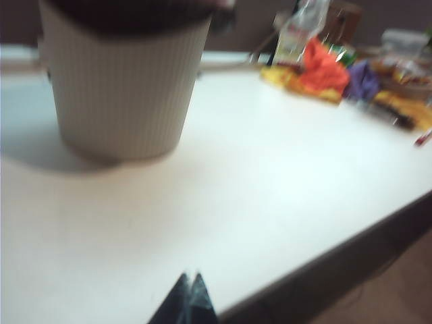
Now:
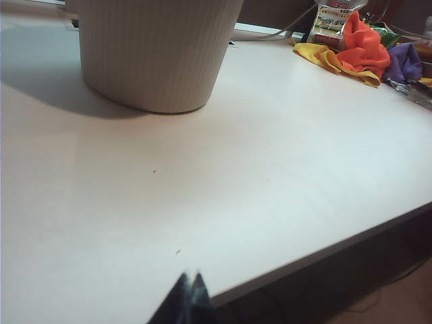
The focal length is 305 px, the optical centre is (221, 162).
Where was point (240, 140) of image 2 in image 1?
[208, 180]
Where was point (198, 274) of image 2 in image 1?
moved
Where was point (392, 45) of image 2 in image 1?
[350, 64]
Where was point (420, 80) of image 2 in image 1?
[377, 95]
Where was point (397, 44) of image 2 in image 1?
[355, 62]
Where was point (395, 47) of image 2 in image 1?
[353, 66]
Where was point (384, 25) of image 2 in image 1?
[343, 43]
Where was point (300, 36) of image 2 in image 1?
[266, 59]
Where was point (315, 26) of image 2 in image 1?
[278, 52]
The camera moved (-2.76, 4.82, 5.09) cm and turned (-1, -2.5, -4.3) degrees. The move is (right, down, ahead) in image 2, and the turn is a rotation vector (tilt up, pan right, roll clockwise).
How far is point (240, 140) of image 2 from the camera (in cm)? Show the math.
Match in image 1: (208, 180)
Lens distortion: small
Corrected for the turn = (208, 180) rotated by (1, 2.5, 4.3) degrees = (220, 174)
Shift in y = 174 - 140 = 34 px
Pixels from centre = 174 - 162 = 12 px
Depth = (focal length · move down - pixels from centre · move ahead) / shift = (305 · 4.82 - 12 · 5.09) / 34 = (1470.1 - 61.08) / 34 = 1409.02 / 34 = 41.4 cm
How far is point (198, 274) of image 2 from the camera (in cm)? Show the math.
Match in image 1: it moved, so can't triangulate
Estimated depth ≈ 24.0 cm
